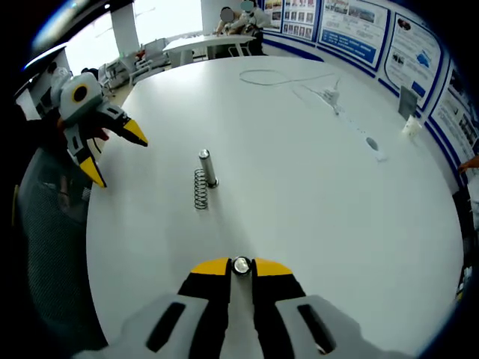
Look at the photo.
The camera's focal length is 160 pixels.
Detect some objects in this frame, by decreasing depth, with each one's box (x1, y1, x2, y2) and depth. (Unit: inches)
- white power strip: [335, 106, 388, 162]; 10.7 in
- white table: [87, 56, 463, 354]; 8.6 in
- metal spring: [194, 169, 208, 209]; 7.6 in

